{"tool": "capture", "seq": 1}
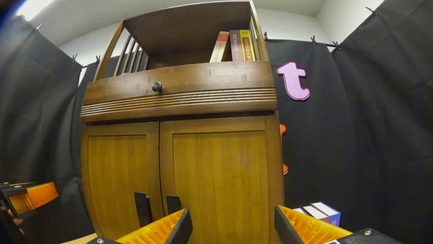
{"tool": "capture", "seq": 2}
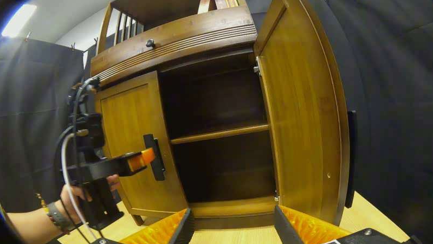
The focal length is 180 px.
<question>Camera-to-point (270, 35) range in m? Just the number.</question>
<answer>0.241</answer>
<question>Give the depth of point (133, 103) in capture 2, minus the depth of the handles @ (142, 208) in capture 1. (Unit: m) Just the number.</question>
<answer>0.149</answer>
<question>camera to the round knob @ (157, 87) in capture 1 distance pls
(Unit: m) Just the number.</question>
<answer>0.408</answer>
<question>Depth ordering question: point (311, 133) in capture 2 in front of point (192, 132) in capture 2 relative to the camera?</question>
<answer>yep</answer>
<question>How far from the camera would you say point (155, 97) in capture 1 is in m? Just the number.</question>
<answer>0.423</answer>
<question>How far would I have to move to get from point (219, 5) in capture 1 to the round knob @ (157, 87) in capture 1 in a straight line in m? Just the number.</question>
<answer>0.544</answer>
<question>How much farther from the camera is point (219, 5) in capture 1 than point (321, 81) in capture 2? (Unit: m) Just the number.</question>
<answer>0.471</answer>
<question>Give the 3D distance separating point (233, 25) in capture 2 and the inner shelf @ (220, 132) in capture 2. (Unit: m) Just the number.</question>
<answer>0.333</answer>
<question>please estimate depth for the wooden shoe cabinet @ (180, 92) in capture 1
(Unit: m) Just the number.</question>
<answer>0.422</answer>
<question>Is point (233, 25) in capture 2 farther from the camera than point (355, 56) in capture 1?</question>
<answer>nope</answer>
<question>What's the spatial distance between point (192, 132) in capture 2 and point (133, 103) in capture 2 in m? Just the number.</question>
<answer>0.217</answer>
